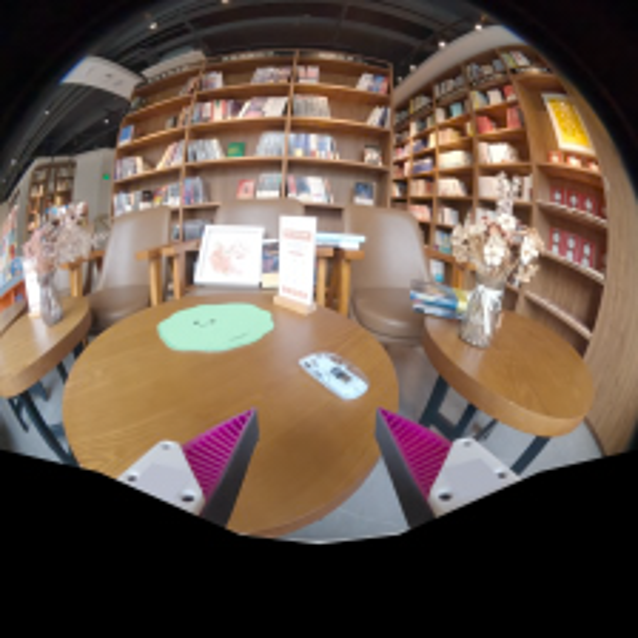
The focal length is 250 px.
depth from camera for the spot at pixel (135, 186)
Answer: 66.9 inches
How much distance lies between the spot at pixel (514, 237) and the spot at pixel (135, 186), point to point?
Answer: 112.7 inches
Of the spot at pixel (428, 155) and the spot at pixel (514, 237), which has the smaller depth?
Answer: the spot at pixel (514, 237)
How far does the camera sit from the spot at pixel (178, 300)?
Answer: 23.5 inches
What depth would a depth sensor at the camera report for the spot at pixel (303, 420)?
Answer: 11.2 inches
Checking: how far is the spot at pixel (160, 474) from my camera right now?
Answer: 2.7 inches
